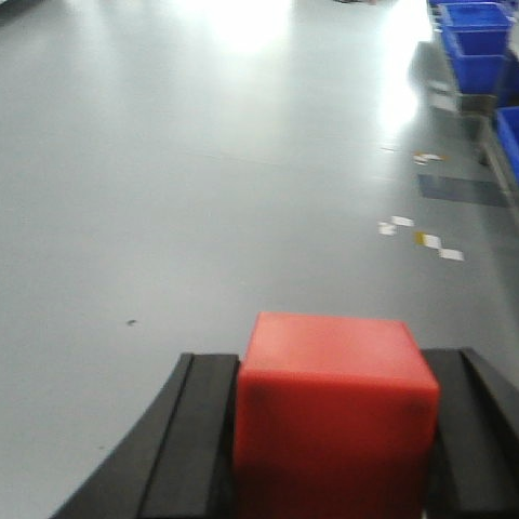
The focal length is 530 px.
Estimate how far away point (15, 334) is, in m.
1.479
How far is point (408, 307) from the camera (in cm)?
156.4
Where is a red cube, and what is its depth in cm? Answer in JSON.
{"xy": [340, 391], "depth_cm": 9.0}
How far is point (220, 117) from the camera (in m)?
2.452
